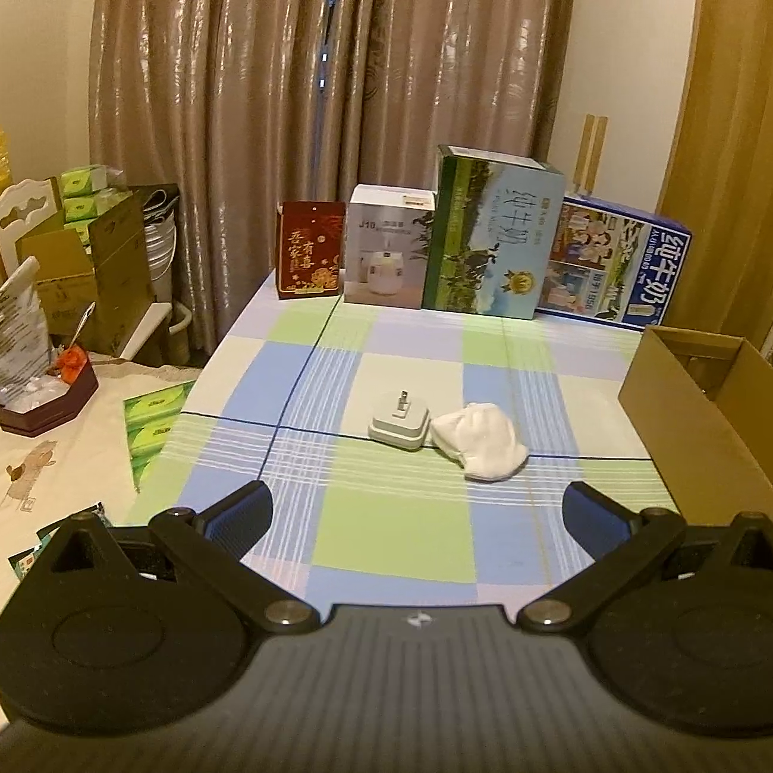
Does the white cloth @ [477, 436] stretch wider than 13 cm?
nope

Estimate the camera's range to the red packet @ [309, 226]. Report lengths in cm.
66.5

